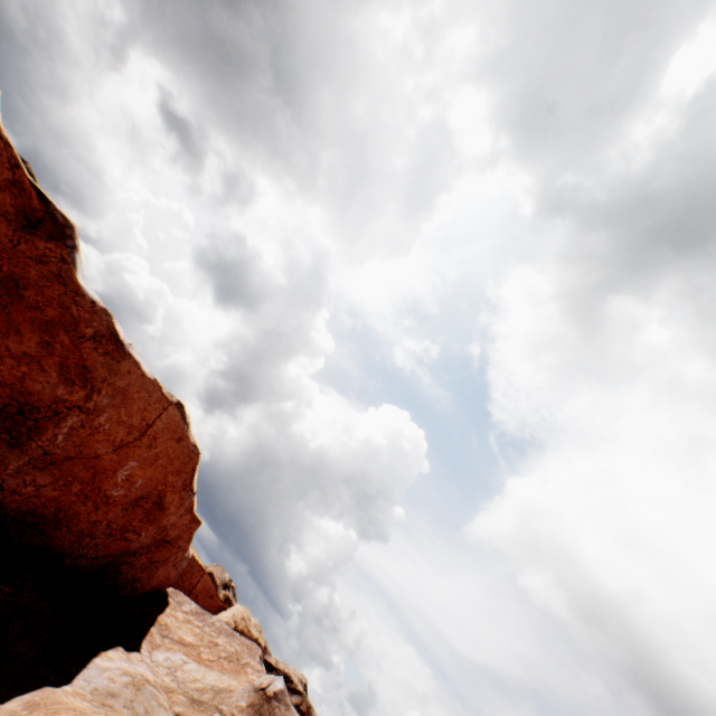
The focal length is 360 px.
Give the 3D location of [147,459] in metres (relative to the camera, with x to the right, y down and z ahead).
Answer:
(-10.37, 4.98, 17.61)

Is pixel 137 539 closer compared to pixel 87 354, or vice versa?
pixel 87 354

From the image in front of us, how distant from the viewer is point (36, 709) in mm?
9641

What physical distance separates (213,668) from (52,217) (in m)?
26.3

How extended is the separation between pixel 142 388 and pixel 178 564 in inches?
779

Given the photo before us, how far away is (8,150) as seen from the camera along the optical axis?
37.8ft

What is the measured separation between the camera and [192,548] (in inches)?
1745

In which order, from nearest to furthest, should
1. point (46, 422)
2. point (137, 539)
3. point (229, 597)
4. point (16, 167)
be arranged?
point (16, 167) → point (46, 422) → point (137, 539) → point (229, 597)

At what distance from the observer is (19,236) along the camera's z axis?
1238 cm

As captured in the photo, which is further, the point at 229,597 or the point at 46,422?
the point at 229,597

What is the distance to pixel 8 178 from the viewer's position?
38.9 feet

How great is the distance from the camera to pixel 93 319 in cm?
1338

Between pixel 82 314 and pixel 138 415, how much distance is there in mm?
5029

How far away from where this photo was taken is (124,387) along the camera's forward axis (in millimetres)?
14820

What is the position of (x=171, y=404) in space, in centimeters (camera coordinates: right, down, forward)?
(-902, 225, 1733)

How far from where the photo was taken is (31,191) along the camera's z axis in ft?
39.9

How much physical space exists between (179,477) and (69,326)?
10.8 metres

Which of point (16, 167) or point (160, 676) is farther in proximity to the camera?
point (160, 676)

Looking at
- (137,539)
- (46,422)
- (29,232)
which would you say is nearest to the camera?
(29,232)

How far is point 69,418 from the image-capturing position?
14.1m

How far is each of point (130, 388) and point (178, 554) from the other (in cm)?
1839

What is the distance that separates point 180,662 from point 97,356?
62.5 feet

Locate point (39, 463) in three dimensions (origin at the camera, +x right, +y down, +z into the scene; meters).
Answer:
(-12.83, 4.26, 14.43)
